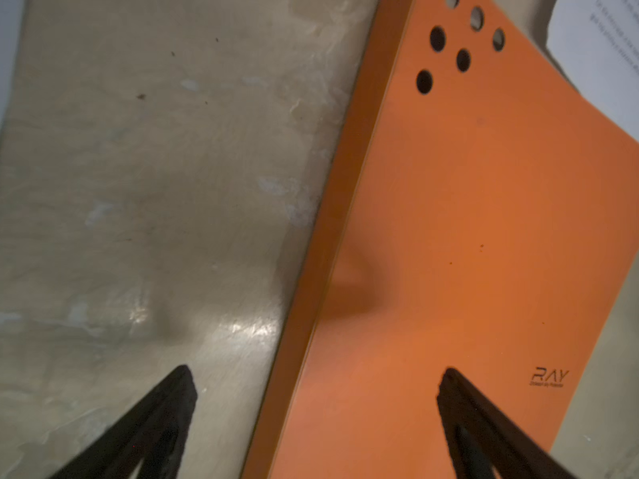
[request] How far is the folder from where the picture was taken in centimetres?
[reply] 13.0 cm
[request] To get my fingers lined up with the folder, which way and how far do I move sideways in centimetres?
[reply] right: 8.3 cm
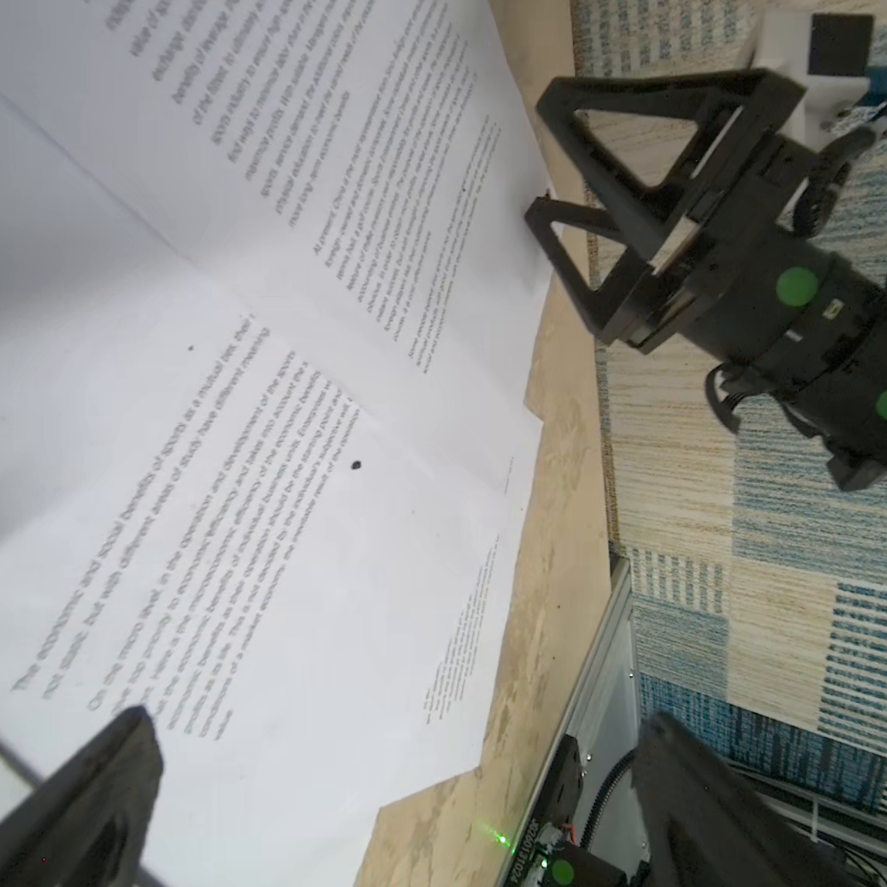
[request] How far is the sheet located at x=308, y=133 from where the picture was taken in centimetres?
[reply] 17.0 cm
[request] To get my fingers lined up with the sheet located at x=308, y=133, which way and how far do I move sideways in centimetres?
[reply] left: 3.2 cm
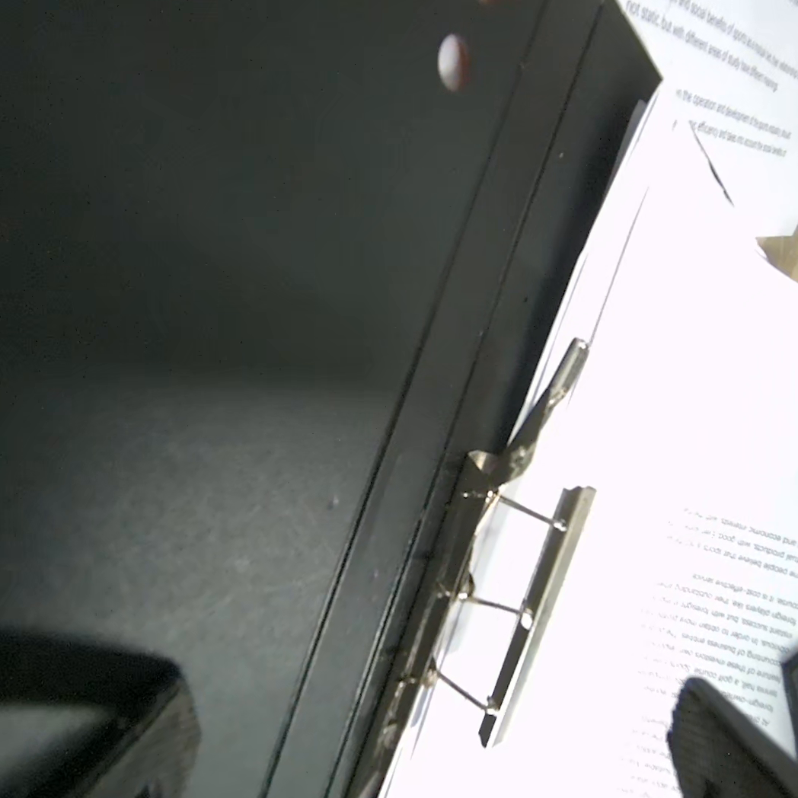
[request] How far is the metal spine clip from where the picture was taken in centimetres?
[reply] 12.5 cm
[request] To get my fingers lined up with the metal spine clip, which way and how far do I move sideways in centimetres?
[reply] right: 0.3 cm
